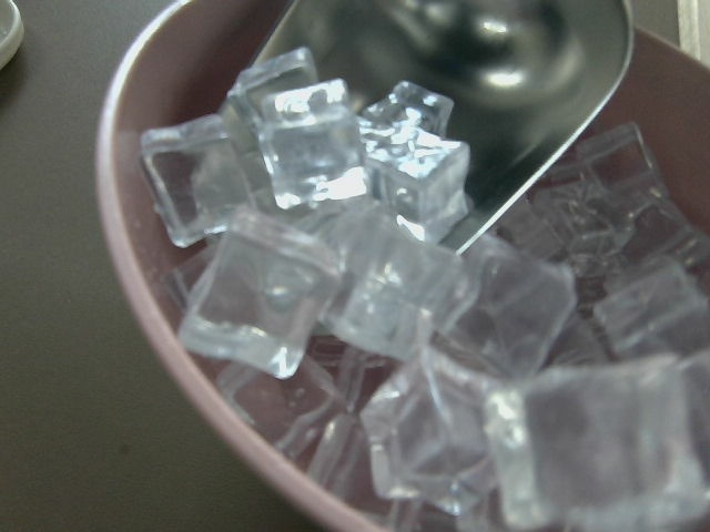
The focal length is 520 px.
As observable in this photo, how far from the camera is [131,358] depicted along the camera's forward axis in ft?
0.66

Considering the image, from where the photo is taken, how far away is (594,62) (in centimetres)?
16.9

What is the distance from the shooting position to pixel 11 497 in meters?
0.18

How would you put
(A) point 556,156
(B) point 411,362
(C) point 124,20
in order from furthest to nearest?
(C) point 124,20
(A) point 556,156
(B) point 411,362

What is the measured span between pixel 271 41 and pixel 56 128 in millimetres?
142

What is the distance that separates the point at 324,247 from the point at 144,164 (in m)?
0.06

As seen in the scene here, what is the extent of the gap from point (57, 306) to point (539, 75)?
0.671 ft

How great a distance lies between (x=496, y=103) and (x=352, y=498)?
13.8 centimetres

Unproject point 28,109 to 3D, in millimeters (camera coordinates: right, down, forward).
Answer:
(-163, -80, 256)

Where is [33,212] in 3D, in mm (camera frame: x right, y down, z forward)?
(-143, -25, 229)

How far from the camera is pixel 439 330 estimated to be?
159mm

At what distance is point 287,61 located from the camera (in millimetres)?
167

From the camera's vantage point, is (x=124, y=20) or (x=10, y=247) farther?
(x=124, y=20)

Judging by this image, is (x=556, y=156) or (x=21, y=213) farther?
(x=21, y=213)

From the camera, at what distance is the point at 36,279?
0.21 meters

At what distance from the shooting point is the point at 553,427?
128 mm

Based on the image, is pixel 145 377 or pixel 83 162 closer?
pixel 145 377

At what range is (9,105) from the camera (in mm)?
256

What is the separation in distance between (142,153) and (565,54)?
14.0cm

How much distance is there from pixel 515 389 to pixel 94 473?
0.15 meters

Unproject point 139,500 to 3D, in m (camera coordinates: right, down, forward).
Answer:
(-0.075, 0.081, 0.179)

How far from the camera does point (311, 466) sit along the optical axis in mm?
149

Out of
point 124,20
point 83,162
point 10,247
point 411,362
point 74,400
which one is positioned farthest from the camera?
point 124,20
